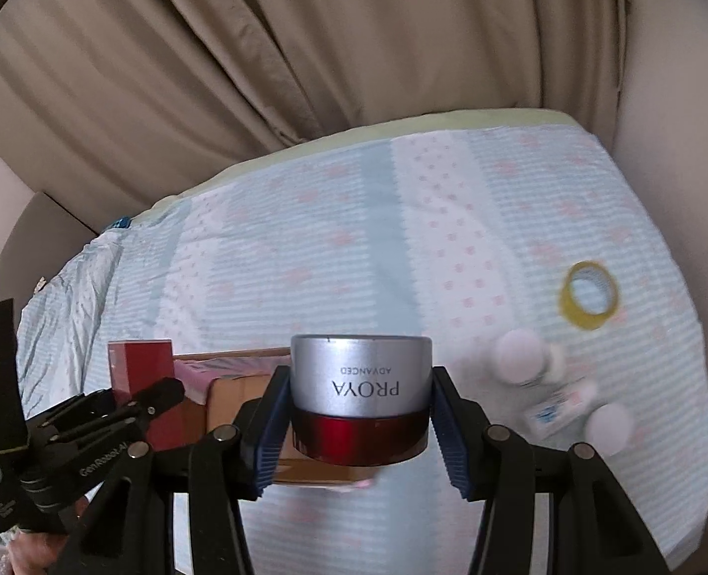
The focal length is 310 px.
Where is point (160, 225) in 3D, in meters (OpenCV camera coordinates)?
(-0.623, -0.202, 0.819)

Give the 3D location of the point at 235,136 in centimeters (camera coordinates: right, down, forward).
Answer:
(-36.0, -45.7, 78.6)

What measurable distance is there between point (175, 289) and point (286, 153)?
1.533 ft

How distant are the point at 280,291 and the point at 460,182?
402 mm

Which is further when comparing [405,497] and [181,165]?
[181,165]

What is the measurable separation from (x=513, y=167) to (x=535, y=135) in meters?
0.153

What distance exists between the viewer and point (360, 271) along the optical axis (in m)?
0.513

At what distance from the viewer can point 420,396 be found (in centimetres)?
9.2

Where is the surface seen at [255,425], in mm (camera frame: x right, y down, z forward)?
(-28, 39, 76)

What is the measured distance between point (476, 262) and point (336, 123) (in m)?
0.627

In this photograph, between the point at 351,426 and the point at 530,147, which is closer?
the point at 351,426

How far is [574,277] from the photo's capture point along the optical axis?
380 millimetres

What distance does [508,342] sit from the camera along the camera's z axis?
14.76 inches

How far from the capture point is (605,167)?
45.4 cm

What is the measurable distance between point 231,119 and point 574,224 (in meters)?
0.897

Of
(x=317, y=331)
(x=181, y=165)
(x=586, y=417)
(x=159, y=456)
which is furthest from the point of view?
(x=181, y=165)

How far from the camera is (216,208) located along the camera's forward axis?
2.438ft

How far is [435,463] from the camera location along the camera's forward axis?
339mm

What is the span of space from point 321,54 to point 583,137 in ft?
2.222

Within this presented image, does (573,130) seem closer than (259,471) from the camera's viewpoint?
No

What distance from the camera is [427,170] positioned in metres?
0.578

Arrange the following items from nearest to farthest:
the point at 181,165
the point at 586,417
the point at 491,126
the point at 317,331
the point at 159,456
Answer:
the point at 159,456 < the point at 586,417 < the point at 317,331 < the point at 491,126 < the point at 181,165

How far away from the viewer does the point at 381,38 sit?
52.7cm
